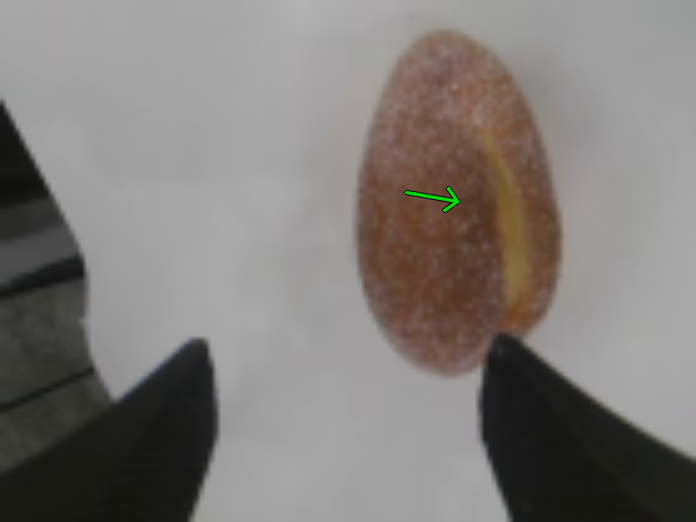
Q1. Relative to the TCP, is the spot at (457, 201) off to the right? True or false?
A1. true

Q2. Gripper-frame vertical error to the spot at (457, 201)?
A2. up by 23 millimeters

